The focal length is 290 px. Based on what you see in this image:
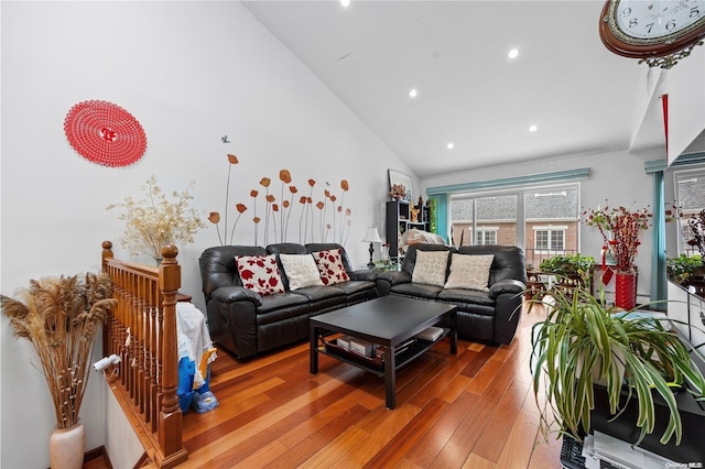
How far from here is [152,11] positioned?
8.71 feet

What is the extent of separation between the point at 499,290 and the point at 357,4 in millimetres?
3217

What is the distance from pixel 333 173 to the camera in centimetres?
443

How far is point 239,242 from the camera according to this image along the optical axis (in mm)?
3350

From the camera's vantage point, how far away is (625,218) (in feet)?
12.7

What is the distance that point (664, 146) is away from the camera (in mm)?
3955

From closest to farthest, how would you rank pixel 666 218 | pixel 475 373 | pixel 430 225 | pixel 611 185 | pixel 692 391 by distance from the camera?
1. pixel 692 391
2. pixel 666 218
3. pixel 475 373
4. pixel 611 185
5. pixel 430 225

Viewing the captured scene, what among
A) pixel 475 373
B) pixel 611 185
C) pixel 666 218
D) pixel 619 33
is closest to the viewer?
pixel 619 33

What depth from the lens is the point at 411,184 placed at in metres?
6.14

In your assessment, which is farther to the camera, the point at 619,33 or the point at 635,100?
the point at 635,100

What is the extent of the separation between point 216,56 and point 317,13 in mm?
1205

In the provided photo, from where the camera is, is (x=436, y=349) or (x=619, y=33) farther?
(x=436, y=349)

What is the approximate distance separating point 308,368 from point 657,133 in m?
4.82

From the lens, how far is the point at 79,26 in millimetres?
2254

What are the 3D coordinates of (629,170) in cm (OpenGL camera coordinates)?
(411, 96, -430)

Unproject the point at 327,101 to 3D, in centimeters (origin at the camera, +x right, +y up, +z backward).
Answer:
(-37, 198, -433)

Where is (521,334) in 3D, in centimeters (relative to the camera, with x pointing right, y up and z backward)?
(178, -105, -306)

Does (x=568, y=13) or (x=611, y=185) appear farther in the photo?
(x=611, y=185)

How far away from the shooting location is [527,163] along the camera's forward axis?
17.0 feet

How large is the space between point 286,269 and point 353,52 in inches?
110

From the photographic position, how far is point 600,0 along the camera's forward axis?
2582 millimetres

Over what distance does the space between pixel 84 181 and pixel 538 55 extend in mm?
4537

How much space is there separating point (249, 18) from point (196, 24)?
0.70 meters
